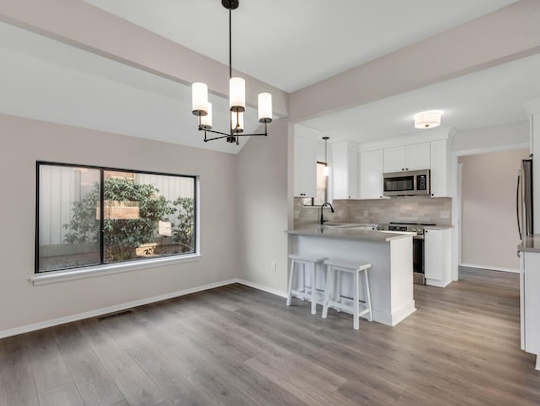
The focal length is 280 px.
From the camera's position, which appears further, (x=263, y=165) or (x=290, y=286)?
(x=263, y=165)

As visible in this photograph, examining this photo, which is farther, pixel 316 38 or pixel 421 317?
pixel 421 317

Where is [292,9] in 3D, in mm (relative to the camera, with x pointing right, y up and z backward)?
(169, 1419, -2049)

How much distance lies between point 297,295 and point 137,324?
6.01 feet

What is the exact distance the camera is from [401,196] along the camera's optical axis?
5096 millimetres

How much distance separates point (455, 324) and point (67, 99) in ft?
15.1

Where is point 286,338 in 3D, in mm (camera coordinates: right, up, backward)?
(153, -1276, -2616)

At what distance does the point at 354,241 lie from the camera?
325cm

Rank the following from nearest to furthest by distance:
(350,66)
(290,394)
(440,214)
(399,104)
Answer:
(290,394), (350,66), (399,104), (440,214)

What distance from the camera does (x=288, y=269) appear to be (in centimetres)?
377

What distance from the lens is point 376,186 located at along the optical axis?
17.6 feet

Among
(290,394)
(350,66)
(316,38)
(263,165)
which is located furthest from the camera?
(263,165)

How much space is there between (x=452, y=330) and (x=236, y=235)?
3118 mm

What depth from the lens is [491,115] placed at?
12.7ft

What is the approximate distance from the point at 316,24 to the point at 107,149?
8.83 feet

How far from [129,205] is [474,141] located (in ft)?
17.7

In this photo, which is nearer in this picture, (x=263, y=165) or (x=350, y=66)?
(x=350, y=66)

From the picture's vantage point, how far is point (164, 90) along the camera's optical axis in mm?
3167

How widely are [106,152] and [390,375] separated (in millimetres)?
3635

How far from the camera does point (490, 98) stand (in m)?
3.28

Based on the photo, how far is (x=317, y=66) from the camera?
9.35ft

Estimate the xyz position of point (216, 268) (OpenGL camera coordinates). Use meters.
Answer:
(-0.84, -1.03, -4.39)

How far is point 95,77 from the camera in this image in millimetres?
2789
